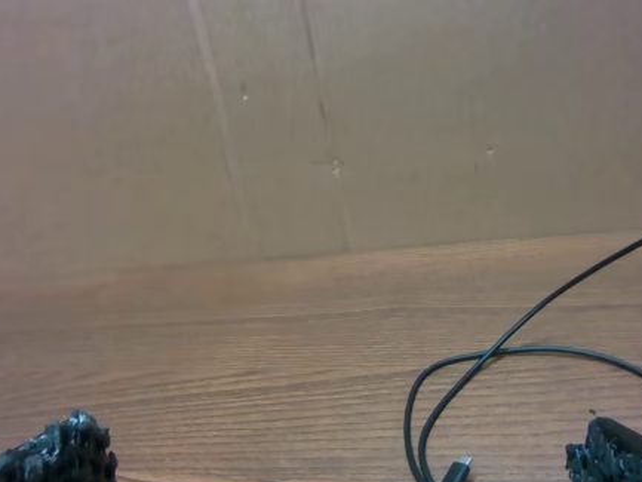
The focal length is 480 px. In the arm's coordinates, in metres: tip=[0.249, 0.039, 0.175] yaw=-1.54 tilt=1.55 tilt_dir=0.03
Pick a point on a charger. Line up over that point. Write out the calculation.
Charger: pixel (488, 353)
Where the gripper would land: below the picture
Offset right in the picture ≈ 0.083 m
Offset up in the picture ≈ 0.263 m
Picture right, in the arm's axes = (cos(yaw), sin(yaw)) = (cos(-1.54), sin(-1.54)) = (0.031, -1.000)
Picture up, in the arm's axes = (-sin(yaw), cos(yaw)) = (1.000, 0.031)
Move = offset right × picture right + offset up × picture up = 0.083 × (0.031, -1.000) + 0.263 × (1.000, 0.031) = (0.266, -0.075) m
Target = tip + move = (0.249, 0.039) + (0.266, -0.075) = (0.515, -0.036) m
Distance to move = √(0.266² + (-0.075)²) = 0.276 m
Lined up before moving (within 0.02 m)? 0.276 ≥ 0.02, so no
